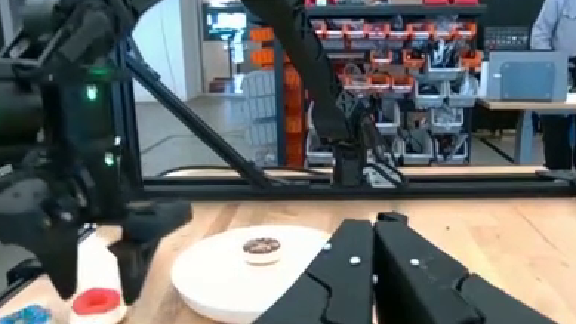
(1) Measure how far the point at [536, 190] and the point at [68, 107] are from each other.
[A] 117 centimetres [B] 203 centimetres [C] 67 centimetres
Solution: [C] 67 centimetres
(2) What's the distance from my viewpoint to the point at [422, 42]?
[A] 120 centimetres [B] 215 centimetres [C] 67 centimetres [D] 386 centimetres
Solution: [B] 215 centimetres
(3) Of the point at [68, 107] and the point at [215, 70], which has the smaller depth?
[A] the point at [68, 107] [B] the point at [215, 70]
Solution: [A] the point at [68, 107]
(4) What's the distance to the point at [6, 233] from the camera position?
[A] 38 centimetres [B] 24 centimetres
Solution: [A] 38 centimetres
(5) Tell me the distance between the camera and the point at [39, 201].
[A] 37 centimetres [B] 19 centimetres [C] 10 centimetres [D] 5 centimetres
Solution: [A] 37 centimetres
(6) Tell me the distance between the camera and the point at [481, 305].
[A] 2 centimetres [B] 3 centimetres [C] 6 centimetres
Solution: [C] 6 centimetres
